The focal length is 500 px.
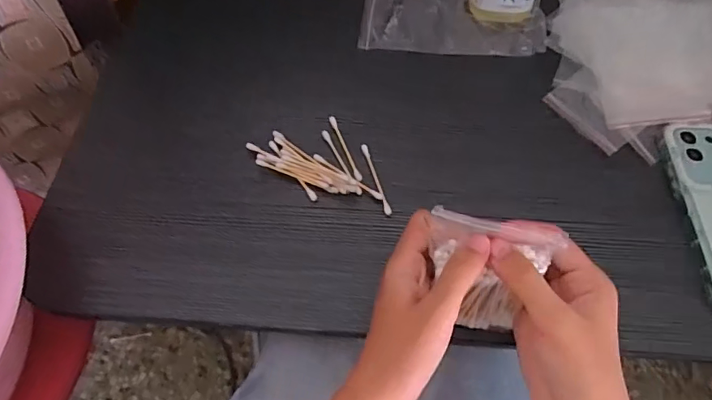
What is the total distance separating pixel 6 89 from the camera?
0.595 m

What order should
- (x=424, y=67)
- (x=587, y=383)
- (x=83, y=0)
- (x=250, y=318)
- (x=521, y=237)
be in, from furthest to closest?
(x=83, y=0) → (x=424, y=67) → (x=250, y=318) → (x=521, y=237) → (x=587, y=383)

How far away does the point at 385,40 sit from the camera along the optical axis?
485 mm

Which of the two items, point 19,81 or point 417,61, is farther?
point 19,81

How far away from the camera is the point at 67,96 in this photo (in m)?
0.629

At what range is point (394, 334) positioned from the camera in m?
0.277

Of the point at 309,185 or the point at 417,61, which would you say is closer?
the point at 309,185

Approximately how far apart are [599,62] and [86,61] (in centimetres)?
57.3

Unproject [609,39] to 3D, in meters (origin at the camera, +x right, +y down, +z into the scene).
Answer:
(0.230, -0.146, 0.450)

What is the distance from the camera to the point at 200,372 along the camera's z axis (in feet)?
2.659

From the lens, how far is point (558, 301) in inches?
10.48

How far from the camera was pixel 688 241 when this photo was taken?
37.5 centimetres

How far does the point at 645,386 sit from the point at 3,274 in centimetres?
86.8

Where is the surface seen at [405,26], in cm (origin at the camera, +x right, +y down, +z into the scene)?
(5.0, -17.3, 49.3)

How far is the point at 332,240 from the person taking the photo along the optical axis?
1.297 ft

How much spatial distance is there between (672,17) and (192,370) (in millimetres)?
799

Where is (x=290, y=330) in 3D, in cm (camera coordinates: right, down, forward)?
(-5.1, 10.2, 38.8)

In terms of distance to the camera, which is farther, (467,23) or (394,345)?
(467,23)

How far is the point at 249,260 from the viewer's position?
1.272 feet

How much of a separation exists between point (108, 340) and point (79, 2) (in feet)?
1.869

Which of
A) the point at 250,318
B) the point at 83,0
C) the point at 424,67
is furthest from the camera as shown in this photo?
the point at 83,0

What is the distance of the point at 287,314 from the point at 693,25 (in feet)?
1.435

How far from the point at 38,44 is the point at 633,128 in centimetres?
62.1
